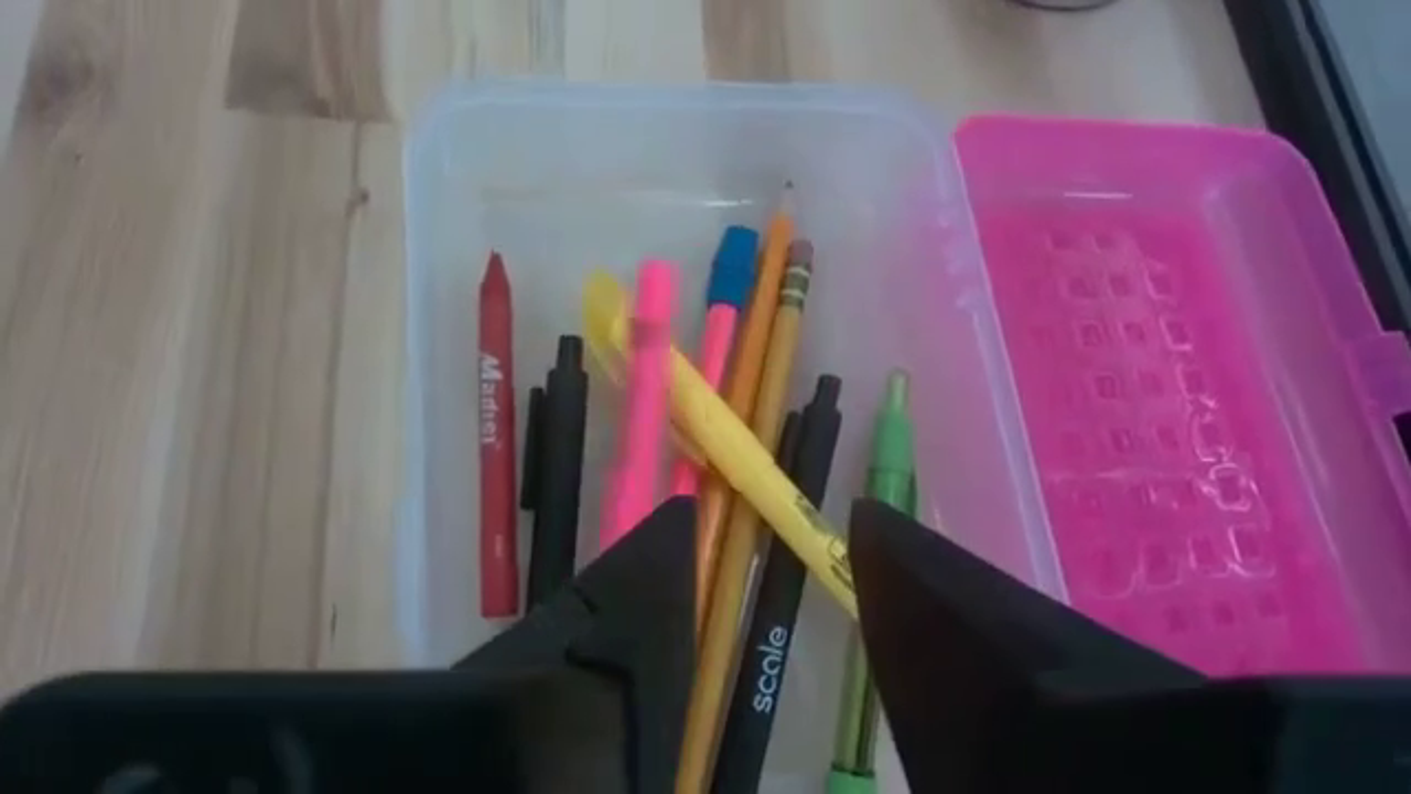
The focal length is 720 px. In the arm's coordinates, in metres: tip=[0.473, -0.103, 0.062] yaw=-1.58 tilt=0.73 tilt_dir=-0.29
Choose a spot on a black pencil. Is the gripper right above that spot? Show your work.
Black pencil: pixel (781, 581)
Where the gripper would land: (683, 570)
Gap right in the image ≈ 0.021 m
Gap up in the image ≈ -0.004 m
Image right, in the arm's axes = (cos(yaw), sin(yaw)) = (cos(-1.58), sin(-1.58)) = (-0.009, -1.000)
Image up, in the arm's axes = (-sin(yaw), cos(yaw)) = (1.000, -0.009)
Move = gap right × image right + gap up × image up = 0.021 × (-0.009, -1.000) + (-0.004) × (1.000, -0.009) = (-0.004, -0.021) m
Goal = tip + move = (0.473, -0.103) + (-0.004, -0.021) = (0.469, -0.124) m
Length of the move = √((-0.004)² + (-0.021)²) = 0.021 m
Lined up (within 0.02 m)? 0.021 ≥ 0.02, so no
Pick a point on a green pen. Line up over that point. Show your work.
Green pen: pixel (894, 448)
Where the gripper would land: (683, 570)
Gap right in the image ≈ 0.052 m
Gap up in the image ≈ 0.029 m
Image right, in the arm's axes = (cos(yaw), sin(yaw)) = (cos(-1.58), sin(-1.58)) = (-0.009, -1.000)
Image up, in the arm's axes = (-sin(yaw), cos(yaw)) = (1.000, -0.009)
Move = gap right × image right + gap up × image up = 0.052 × (-0.009, -1.000) + 0.029 × (1.000, -0.009) = (0.029, -0.052) m
Goal = tip + move = (0.473, -0.103) + (0.029, -0.052) = (0.502, -0.155) m
Length of the move = √(0.029² + (-0.052)²) = 0.060 m
Already lined up (within 0.02 m)? 0.060 ≥ 0.02, so no
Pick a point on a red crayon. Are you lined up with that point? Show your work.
Red crayon: pixel (497, 316)
Where the gripper would land: (683, 570)
Gap right in the image ≈ -0.050 m
Gap up in the image ≈ 0.060 m
Image right, in the arm's axes = (cos(yaw), sin(yaw)) = (cos(-1.58), sin(-1.58)) = (-0.009, -1.000)
Image up, in the arm's axes = (-sin(yaw), cos(yaw)) = (1.000, -0.009)
Move = gap right × image right + gap up × image up = -0.050 × (-0.009, -1.000) + 0.060 × (1.000, -0.009) = (0.060, 0.049) m
Goal = tip + move = (0.473, -0.103) + (0.060, 0.049) = (0.533, -0.054) m
Length of the move = √(0.060² + 0.049²) = 0.077 m
Lined up (within 0.02 m)? 0.077 ≥ 0.02, so no
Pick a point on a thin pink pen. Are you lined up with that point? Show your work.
Thin pink pen: pixel (733, 267)
Where the gripper would land: (683, 570)
Gap right in the image ≈ 0.009 m
Gap up in the image ≈ 0.077 m
Image right, in the arm's axes = (cos(yaw), sin(yaw)) = (cos(-1.58), sin(-1.58)) = (-0.009, -1.000)
Image up, in the arm's axes = (-sin(yaw), cos(yaw)) = (1.000, -0.009)
Move = gap right × image right + gap up × image up = 0.009 × (-0.009, -1.000) + 0.077 × (1.000, -0.009) = (0.077, -0.010) m
Goal = tip + move = (0.473, -0.103) + (0.077, -0.010) = (0.550, -0.113) m
Length of the move = √(0.077² + (-0.010)²) = 0.078 m
Lined up (within 0.02 m)? 0.078 ≥ 0.02, so no
